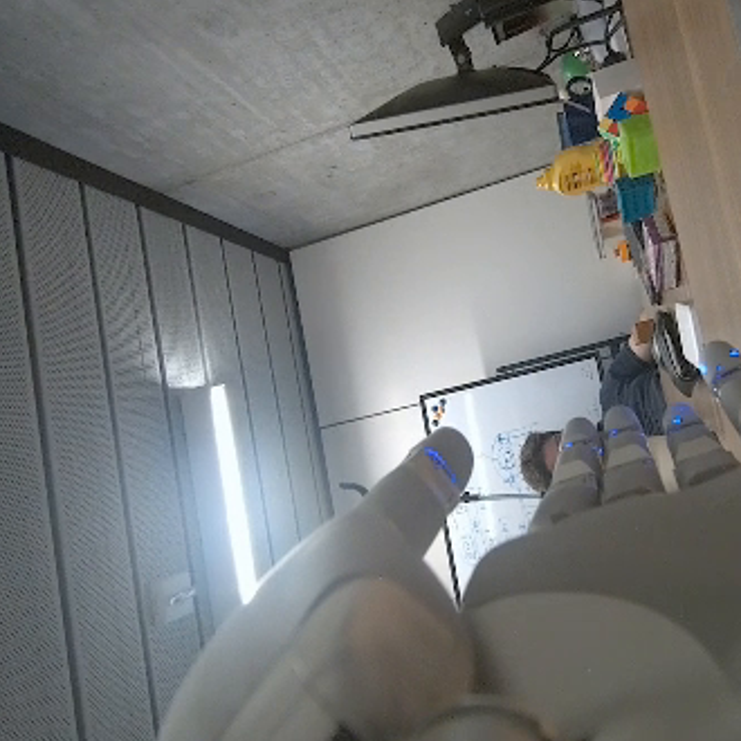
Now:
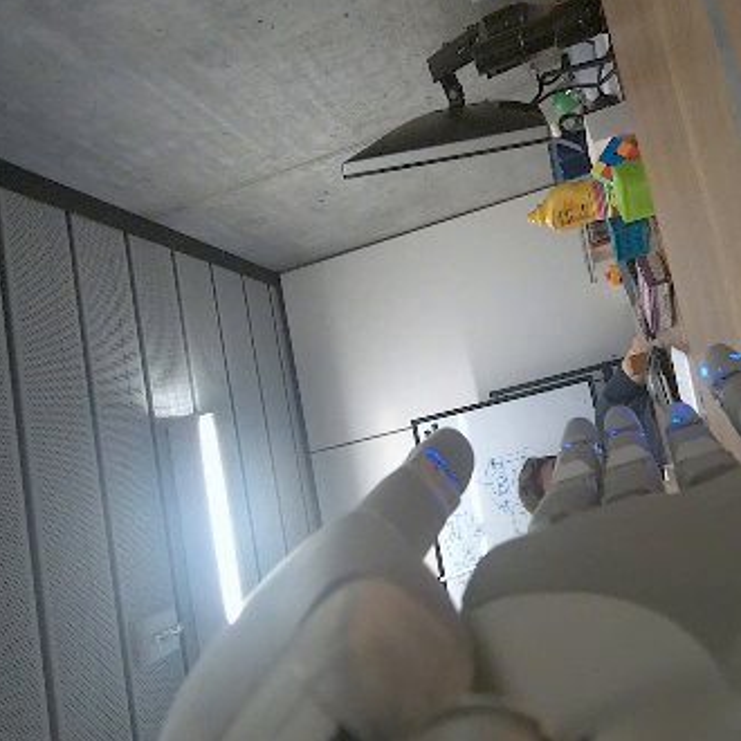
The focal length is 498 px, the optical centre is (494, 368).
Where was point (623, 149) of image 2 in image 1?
[629, 104]
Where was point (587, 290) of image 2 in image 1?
[595, 267]
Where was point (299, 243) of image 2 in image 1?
[309, 219]
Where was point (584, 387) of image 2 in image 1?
[590, 363]
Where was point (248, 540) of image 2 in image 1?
[259, 510]
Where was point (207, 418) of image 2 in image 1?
[219, 390]
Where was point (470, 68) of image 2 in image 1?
[478, 28]
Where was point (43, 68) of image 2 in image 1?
[55, 35]
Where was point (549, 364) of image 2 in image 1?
[555, 341]
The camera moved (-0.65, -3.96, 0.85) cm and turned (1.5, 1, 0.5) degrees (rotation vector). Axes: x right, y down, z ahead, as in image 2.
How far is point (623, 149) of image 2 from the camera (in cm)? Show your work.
Match in image 1: (629, 104)
Lens distortion: small, but non-square pixels can throw off triangulation
Depth ≈ 70.0 cm
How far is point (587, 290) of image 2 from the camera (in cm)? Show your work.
Match in image 1: (595, 267)
Lens distortion: small, but non-square pixels can throw off triangulation
Depth ≈ 226.1 cm
